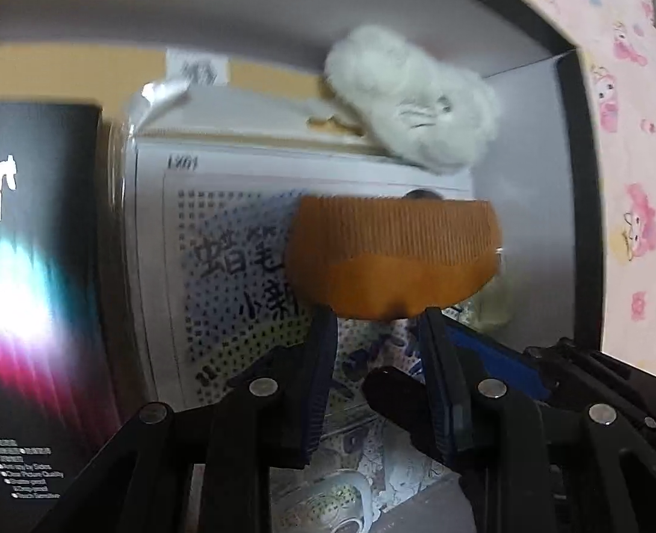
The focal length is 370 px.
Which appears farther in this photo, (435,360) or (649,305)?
(649,305)

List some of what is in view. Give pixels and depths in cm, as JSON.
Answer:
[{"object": "open black box", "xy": [583, 168], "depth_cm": 14.0}, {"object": "wooden comb", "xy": [395, 252], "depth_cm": 12.1}]

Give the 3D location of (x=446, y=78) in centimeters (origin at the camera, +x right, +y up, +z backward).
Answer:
(4.8, 7.8, -13.4)

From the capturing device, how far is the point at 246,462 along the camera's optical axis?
0.062m

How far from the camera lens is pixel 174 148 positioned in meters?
0.103

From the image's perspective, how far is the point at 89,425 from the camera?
0.087 m

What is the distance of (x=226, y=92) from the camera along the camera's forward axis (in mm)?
122

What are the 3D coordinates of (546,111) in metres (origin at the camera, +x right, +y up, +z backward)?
(0.109, 0.077, -0.150)

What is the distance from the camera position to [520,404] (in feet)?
0.231

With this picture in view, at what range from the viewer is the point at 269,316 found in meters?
0.125

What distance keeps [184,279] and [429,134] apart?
105 millimetres

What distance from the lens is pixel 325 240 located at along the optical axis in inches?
4.61

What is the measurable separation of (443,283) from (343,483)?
3.57 inches

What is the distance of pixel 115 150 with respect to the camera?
0.304ft

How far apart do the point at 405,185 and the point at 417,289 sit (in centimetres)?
4.9

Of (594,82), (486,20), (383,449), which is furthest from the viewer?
(594,82)

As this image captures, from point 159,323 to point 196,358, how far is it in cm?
1.6

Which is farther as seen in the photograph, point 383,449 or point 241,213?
point 383,449
